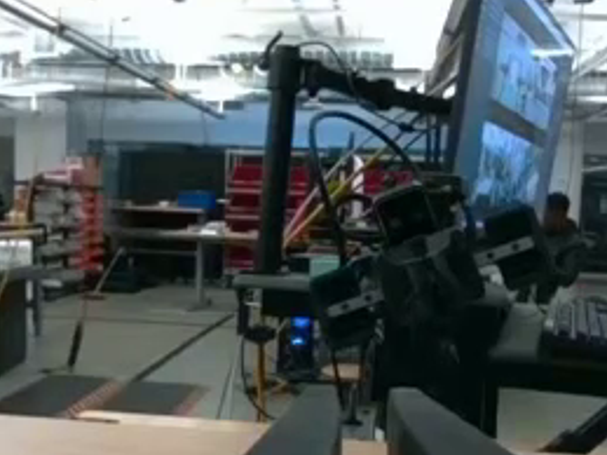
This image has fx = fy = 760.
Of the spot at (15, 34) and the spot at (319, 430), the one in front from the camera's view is the spot at (319, 430).
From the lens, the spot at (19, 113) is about 485 cm away.
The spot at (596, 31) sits 443 cm from the camera.
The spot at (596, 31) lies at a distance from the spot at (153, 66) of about 262 cm.
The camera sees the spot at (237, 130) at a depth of 488 cm.
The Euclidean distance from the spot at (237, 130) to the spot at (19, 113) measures 139 cm.
